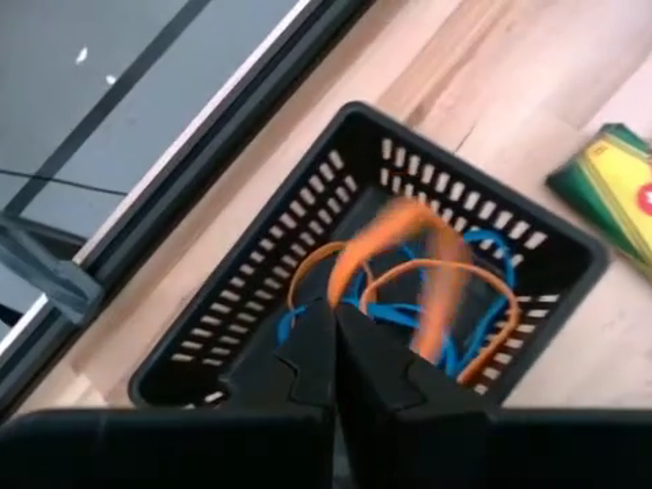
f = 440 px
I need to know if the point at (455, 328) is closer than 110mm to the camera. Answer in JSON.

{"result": false}

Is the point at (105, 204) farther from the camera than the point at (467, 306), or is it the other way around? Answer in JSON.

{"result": "point at (105, 204)"}

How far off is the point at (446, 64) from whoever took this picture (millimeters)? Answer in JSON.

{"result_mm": 240}

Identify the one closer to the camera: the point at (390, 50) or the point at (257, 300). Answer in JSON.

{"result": "point at (257, 300)"}

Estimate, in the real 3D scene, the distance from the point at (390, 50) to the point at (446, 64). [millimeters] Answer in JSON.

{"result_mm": 32}

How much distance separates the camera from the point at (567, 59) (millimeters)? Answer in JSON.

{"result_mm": 227}

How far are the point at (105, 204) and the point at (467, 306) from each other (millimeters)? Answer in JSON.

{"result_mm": 1285}

